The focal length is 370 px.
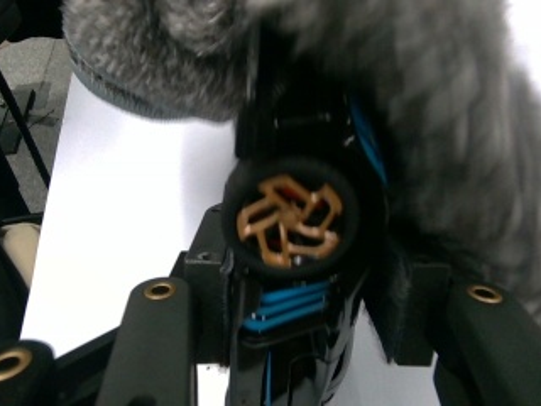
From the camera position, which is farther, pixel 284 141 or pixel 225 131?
pixel 225 131

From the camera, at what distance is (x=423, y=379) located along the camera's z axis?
163 millimetres

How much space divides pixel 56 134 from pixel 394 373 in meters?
1.30

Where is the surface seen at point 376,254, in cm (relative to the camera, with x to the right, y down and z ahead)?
(2.3, 1.1, 8.1)

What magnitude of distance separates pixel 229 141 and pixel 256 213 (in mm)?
176

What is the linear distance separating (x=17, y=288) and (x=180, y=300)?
26.8 centimetres

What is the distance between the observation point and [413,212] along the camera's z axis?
0.263 feet

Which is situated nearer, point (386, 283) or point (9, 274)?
point (386, 283)

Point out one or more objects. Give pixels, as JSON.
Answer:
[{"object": "fur", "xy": [453, 119]}]

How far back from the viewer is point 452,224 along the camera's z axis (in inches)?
3.05

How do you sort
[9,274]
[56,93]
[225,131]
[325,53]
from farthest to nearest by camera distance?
[56,93]
[9,274]
[225,131]
[325,53]

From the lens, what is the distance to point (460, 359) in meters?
0.06

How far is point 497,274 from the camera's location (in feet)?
0.27

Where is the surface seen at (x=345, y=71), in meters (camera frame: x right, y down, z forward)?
(0.014, -0.025, 0.070)

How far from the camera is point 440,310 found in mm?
73

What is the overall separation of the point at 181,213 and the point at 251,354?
5.63 inches

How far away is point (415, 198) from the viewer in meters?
0.08

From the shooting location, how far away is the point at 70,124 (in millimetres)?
250
